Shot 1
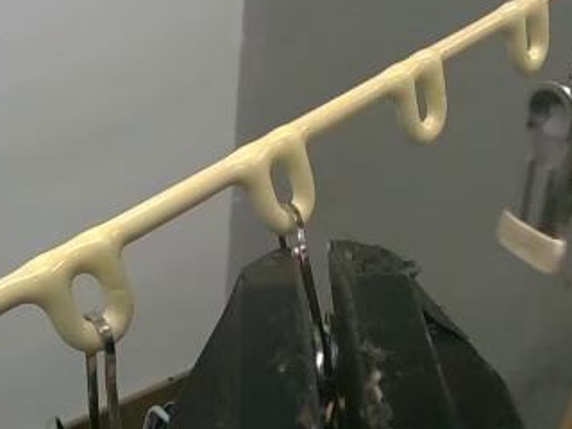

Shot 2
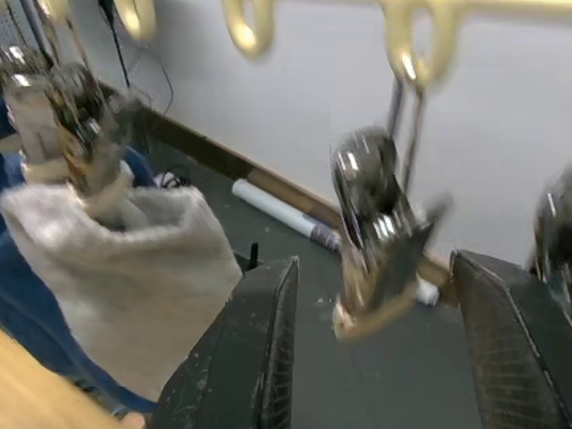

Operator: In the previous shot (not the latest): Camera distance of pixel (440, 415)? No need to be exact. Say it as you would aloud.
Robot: Seven centimetres.
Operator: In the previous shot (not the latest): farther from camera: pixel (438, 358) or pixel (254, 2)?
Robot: Pixel (254, 2).
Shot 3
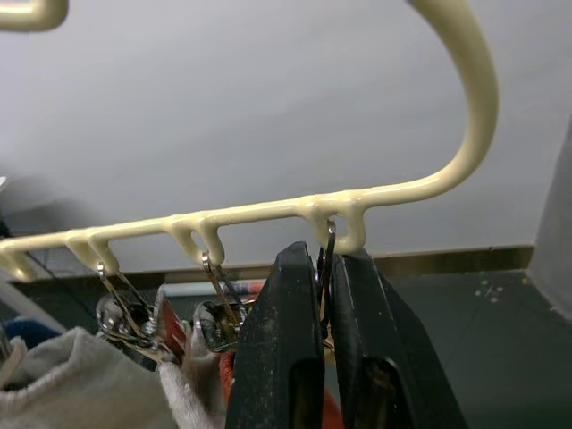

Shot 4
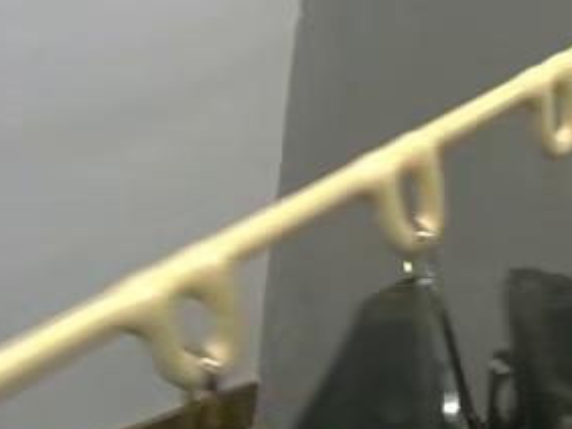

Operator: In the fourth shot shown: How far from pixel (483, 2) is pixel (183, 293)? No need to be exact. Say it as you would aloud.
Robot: Sixty-four centimetres.
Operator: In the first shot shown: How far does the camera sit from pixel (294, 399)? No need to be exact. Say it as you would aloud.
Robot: Seven centimetres.
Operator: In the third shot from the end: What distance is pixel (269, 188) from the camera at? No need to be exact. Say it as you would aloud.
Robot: One hundred forty-one centimetres.
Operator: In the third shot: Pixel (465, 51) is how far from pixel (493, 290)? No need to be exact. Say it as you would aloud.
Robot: One hundred nine centimetres.
